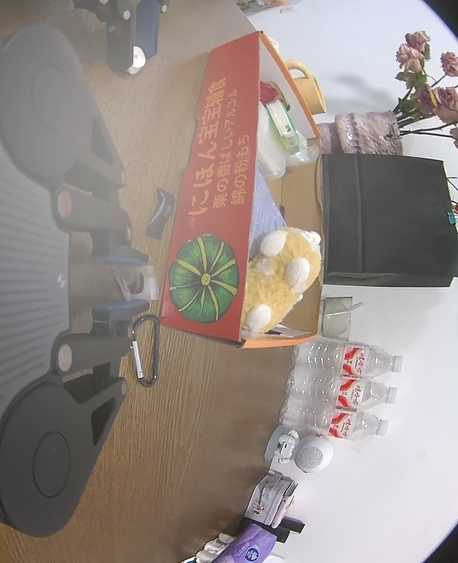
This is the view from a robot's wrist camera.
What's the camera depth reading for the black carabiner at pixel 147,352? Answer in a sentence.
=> The camera is 19.0 cm from the black carabiner at pixel 147,352.
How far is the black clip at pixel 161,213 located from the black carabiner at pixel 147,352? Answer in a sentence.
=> I'd say 10.4 cm.
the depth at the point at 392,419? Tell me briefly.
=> Depth: 37.1 cm.
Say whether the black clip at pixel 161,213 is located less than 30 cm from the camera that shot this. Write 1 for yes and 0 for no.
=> 1
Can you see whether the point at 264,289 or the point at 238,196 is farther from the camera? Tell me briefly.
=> The point at 264,289, by depth.
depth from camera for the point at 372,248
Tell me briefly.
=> Close to 38.1 cm.
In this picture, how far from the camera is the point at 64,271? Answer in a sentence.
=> I'd say 5.6 cm.
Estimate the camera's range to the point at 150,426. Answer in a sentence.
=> I'd say 19.3 cm.
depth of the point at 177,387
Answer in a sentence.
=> I'd say 21.8 cm.
